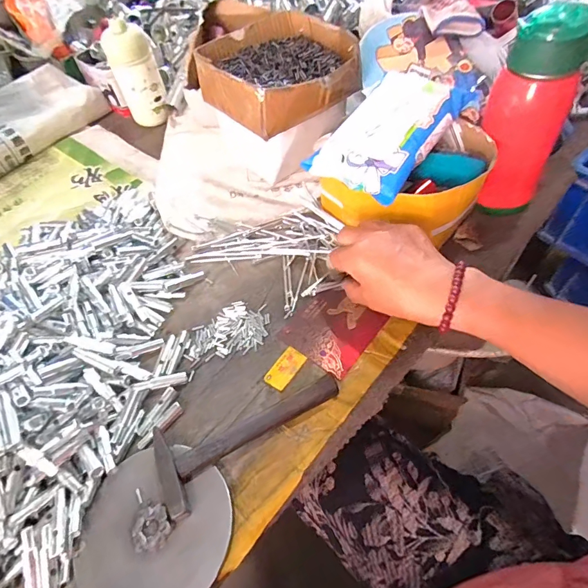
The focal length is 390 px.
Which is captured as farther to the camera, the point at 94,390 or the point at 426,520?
the point at 426,520

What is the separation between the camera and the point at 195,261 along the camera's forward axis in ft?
1.604

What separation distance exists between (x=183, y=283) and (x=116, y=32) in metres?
0.400

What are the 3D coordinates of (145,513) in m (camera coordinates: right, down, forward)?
(-0.123, 0.181, 0.320)

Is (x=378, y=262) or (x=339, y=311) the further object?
(x=339, y=311)

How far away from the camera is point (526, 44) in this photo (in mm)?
357

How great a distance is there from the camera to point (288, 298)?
1.460ft

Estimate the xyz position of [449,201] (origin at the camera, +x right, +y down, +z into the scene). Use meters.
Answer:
(0.157, -0.094, 0.391)

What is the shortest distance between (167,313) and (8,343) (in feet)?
0.508

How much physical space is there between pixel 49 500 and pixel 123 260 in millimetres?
255

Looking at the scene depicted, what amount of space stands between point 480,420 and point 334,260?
0.769 metres

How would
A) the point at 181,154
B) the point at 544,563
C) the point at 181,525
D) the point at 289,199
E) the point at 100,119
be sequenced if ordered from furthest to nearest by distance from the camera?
the point at 100,119 > the point at 181,154 > the point at 289,199 > the point at 544,563 > the point at 181,525

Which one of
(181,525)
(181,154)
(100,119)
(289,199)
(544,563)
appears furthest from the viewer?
(100,119)

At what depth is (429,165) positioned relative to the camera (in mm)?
429

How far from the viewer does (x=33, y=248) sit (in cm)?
47.7

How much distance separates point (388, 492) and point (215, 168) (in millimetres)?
498

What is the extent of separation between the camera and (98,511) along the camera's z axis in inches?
12.94

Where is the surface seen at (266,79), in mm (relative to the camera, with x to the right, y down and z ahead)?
(-37, -285, 514)

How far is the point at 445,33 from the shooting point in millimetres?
531

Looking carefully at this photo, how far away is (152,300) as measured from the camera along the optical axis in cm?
44.8

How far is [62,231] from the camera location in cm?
48.4

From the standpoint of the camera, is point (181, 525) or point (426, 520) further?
point (426, 520)

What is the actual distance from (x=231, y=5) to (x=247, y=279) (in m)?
0.439
